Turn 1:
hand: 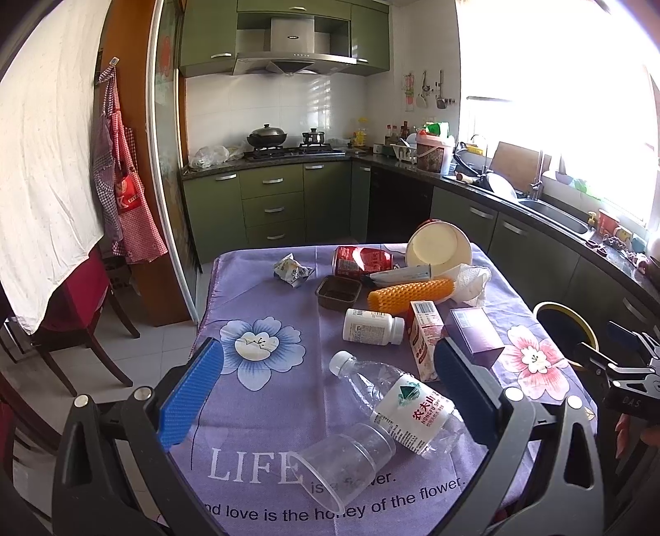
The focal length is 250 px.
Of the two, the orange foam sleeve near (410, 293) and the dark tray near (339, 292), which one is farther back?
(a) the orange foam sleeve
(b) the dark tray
b
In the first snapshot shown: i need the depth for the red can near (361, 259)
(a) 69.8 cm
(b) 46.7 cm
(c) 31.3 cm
b
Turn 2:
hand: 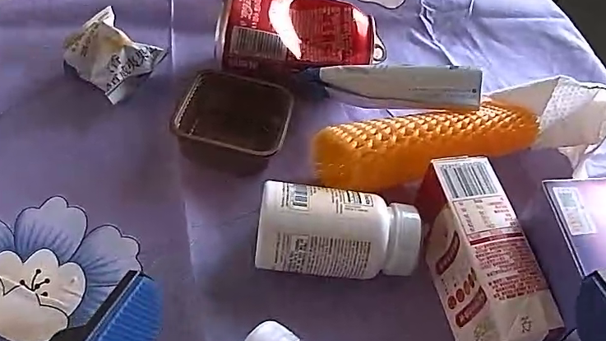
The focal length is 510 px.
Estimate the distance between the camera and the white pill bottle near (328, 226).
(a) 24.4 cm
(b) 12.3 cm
a
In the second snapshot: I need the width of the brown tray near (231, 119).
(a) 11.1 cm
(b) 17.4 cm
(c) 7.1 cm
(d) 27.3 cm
c
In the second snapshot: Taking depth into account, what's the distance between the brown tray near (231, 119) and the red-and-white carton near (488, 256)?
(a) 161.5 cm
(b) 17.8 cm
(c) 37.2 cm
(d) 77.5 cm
b
